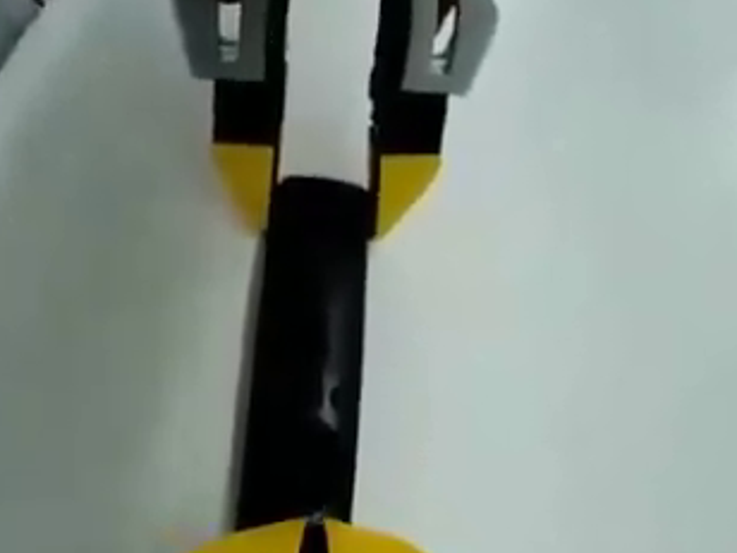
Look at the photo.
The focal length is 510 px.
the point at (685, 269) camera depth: 9 in
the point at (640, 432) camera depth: 8 in
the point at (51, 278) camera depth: 7 in
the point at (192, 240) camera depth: 7 in
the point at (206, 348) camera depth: 7 in
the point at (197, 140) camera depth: 8 in
